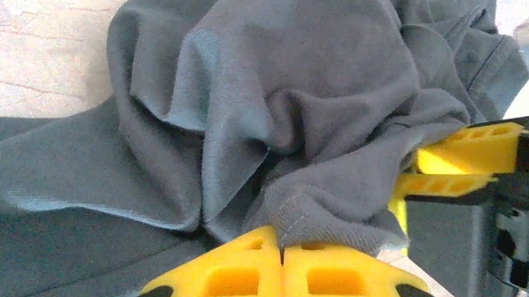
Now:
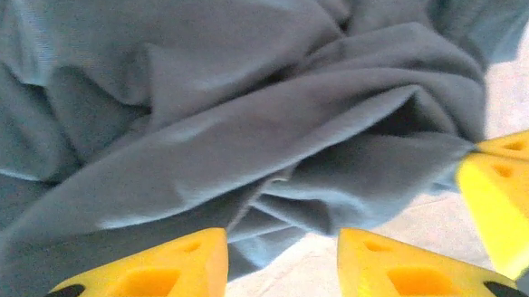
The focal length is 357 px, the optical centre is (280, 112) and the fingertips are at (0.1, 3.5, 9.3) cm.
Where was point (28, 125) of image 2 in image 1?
[161, 166]
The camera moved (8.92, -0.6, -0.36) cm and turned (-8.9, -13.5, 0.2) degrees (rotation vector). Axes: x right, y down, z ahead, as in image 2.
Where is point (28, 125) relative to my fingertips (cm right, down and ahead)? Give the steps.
Match in image 1: (161, 166)
Lens distortion: small
Without the rotation = (161, 166) rotated by (8.9, 13.5, -0.2) degrees = (250, 109)
Parallax in x = 250 - 28 = 222 px
Pixels from centre = 250 - 280 = -30 px
Depth = (focal length · move right - pixels from centre · move ahead) / parallax = (357 · 8.92 - (-30) · (-0.36)) / 222 = (3184.44 - 10.8) / 222 = 3173.64 / 222 = 14.3 cm
Right of the camera = (x - centre x) · depth / focal length = (28 - 280) · 14.3 / 357 = -10.1 cm
Down from the camera = (y - centre y) · depth / focal length = (125 - 112) · 14.3 / 357 = 0.5 cm
Offset = (right, down, depth) - fingertips = (-10.1, 0.5, 14.3) - (0.1, 3.5, 9.3) = (-10.2, -3.0, 5.0) cm
Is that point where the fingertips would close? no
